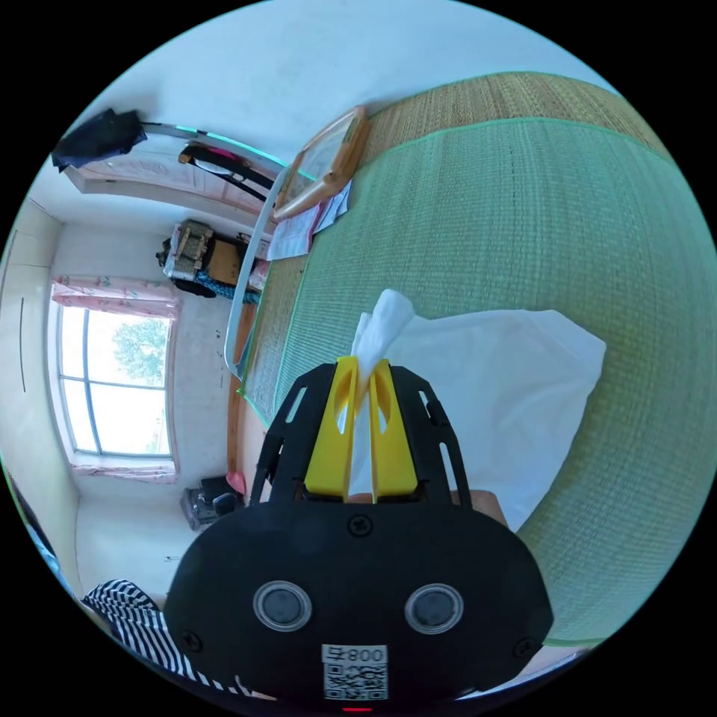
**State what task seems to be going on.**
The gripper seems to be handling a piece of white fabric, perhaps to fold or straighten it.

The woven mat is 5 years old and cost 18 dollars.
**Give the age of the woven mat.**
The woven mat is 5 years old.

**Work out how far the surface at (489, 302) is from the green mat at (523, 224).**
Approx. 0.143 m

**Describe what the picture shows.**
A fisheye view of a room shows a black gripper with yellow jaws holding white cloth over a green woven mat, with a bright window and assorted belongings off to the left.

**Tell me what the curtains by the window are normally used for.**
They are normally used to block light and give privacy.

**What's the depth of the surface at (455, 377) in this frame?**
Approx. 0.280 m

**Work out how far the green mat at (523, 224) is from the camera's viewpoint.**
Approx. 0.215 m

